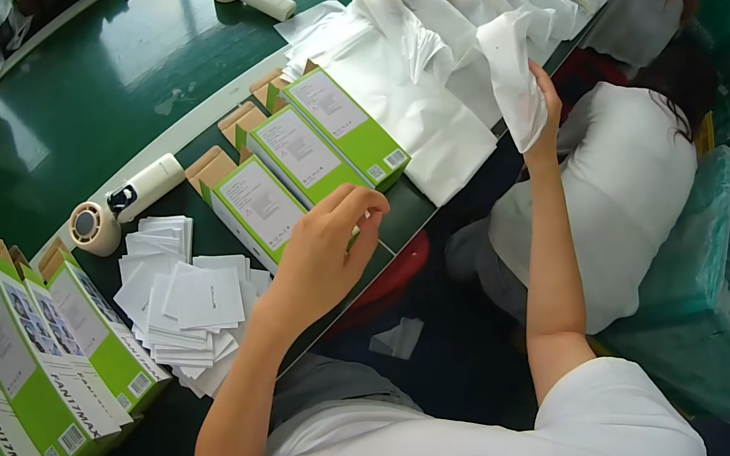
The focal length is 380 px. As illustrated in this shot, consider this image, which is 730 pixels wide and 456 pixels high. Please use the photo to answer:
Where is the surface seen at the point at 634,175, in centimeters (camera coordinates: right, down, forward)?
(45.7, -7.9, 52.2)

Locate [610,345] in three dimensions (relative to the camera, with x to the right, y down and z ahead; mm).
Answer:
(574, 298, 736)

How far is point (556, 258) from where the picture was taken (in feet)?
1.33

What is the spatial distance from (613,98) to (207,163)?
77.2cm

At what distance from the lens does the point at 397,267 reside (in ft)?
2.70

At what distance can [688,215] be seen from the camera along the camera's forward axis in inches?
24.69

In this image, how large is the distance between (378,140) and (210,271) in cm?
24.5

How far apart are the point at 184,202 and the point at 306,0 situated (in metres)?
0.42

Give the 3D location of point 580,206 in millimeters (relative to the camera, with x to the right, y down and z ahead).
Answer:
(354, -29, 553)

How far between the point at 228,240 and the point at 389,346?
823 mm

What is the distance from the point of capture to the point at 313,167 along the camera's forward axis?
41.4 cm

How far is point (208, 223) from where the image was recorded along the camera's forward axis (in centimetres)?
43.5

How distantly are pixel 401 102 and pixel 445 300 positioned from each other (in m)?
0.81

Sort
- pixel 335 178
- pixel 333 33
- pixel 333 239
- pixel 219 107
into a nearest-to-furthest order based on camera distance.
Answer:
pixel 333 239, pixel 335 178, pixel 219 107, pixel 333 33

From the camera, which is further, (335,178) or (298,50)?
(298,50)

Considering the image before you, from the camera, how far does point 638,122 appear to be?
567 millimetres

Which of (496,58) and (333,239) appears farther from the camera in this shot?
(496,58)

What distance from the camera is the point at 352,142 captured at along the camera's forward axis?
43.0 centimetres

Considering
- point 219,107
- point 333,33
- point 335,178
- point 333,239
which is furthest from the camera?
point 333,33

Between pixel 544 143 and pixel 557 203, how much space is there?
0.241 feet

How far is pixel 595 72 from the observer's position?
1095 mm

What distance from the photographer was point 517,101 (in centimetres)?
41.7
